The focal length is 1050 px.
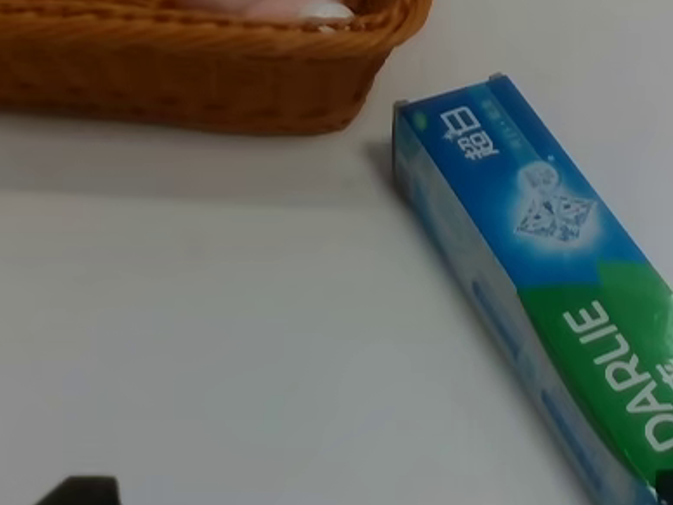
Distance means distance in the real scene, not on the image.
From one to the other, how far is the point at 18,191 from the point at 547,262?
247mm

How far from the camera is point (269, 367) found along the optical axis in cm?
43.8

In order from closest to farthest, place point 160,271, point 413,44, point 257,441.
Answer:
point 257,441
point 160,271
point 413,44

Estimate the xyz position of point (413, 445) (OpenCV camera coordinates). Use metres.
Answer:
(0.030, 0.076, 0.415)

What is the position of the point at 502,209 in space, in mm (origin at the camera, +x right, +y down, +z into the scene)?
(68, -18, 431)

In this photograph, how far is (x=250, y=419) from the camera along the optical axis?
424 millimetres

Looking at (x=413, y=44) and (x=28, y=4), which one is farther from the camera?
(x=413, y=44)

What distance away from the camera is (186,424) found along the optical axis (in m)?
0.423

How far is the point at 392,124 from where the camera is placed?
18.96 inches

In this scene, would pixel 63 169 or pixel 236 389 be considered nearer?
pixel 236 389

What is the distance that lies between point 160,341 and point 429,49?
0.218 meters

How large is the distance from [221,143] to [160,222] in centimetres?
5.6

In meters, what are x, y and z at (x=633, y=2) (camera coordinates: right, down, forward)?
(0.163, -0.137, 0.578)

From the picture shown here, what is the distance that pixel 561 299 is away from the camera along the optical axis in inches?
15.93

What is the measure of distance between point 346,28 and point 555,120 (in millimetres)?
139

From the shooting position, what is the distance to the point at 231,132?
1.703 ft

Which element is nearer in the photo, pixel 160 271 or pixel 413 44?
pixel 160 271

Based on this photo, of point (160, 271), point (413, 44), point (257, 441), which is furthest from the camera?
point (413, 44)

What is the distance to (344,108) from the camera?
49.6cm

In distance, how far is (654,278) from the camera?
0.410 m

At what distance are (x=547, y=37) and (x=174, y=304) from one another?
0.819 feet

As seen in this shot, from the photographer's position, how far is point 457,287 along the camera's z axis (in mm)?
461

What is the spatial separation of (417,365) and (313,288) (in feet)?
0.195
